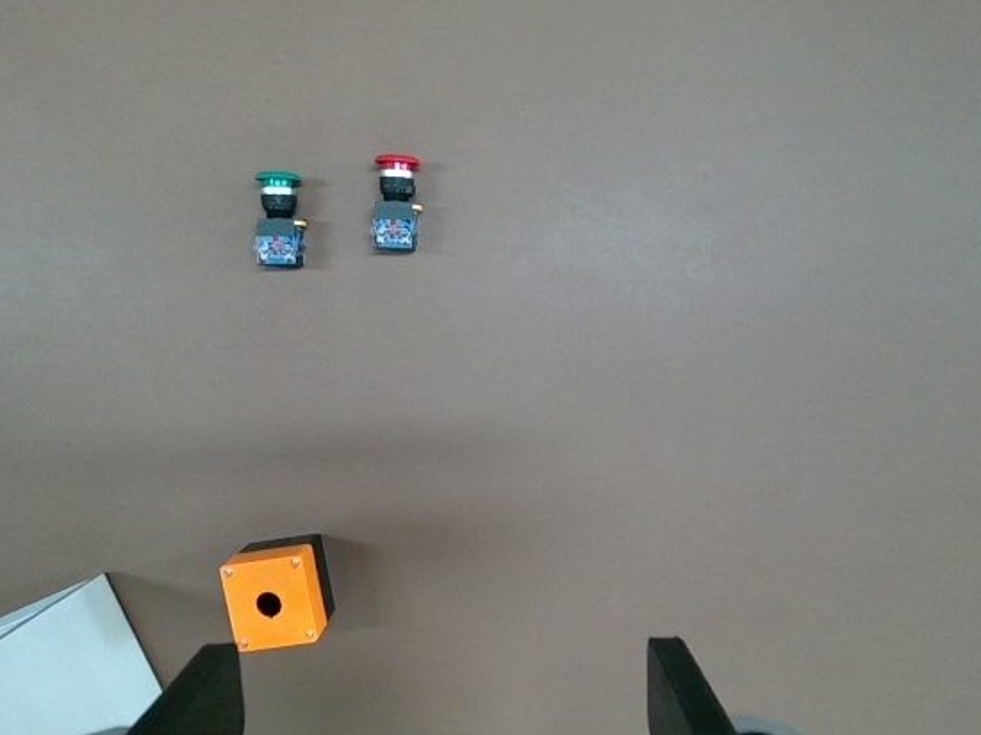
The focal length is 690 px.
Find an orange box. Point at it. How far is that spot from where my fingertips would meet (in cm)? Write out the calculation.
Where the fingertips would meet: pixel (445, 651), depth ≈ 16.4 cm
Orange box: pixel (279, 594), depth ≈ 58.1 cm
Ahead = object depth - fingertip depth = 58.1 - 16.4 = 41.7 cm
Right of the fingertips ≈ -16.8 cm
Down from the fingertips ≈ 10.4 cm
Straight-line distance = sqrt(ahead^2 + right^2 + down^2) = sqrt(41.7^2 + (-16.8)^2 + 10.4^2) = 46.1 cm
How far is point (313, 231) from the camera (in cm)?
60.7
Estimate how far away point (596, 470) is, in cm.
62.6
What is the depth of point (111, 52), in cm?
59.3
